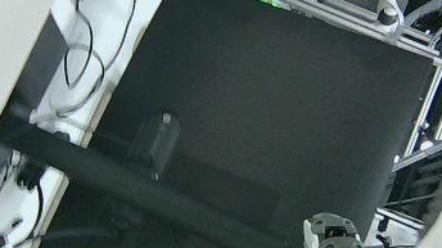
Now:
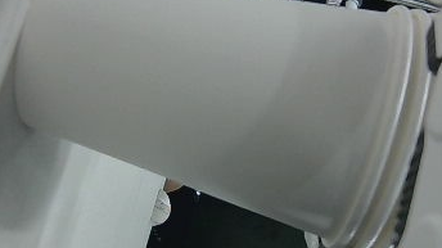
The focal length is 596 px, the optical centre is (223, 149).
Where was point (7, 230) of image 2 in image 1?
out of view
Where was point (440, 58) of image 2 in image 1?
on the gripper
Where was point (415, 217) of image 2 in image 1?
on the gripper
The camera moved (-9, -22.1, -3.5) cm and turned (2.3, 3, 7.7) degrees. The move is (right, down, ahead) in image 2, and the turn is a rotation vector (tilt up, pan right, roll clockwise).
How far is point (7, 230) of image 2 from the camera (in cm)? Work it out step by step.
Match in image 1: out of view, so can't triangulate
Depth ~ 20.1 cm
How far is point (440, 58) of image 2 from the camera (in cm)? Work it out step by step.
Match in image 1: it moves with the camera, so can't triangulate
Depth ~ 9.2 cm
